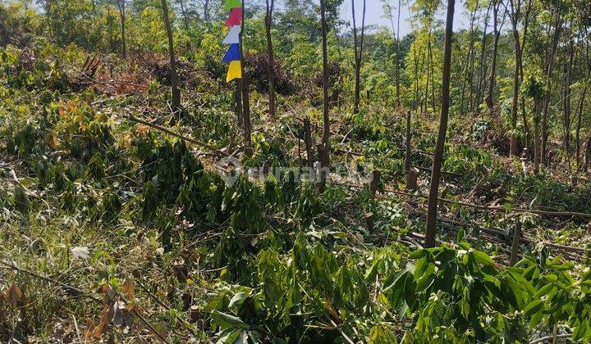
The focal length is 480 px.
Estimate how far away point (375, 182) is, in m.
4.25
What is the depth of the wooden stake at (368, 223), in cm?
365.0
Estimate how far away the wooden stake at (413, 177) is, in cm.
497.3
